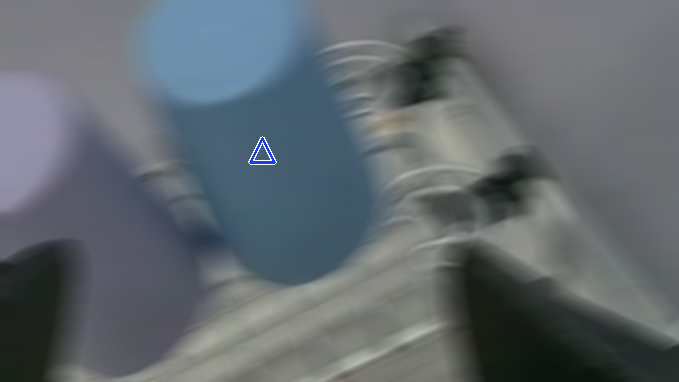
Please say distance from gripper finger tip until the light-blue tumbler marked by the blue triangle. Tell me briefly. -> 124 mm, roughly.
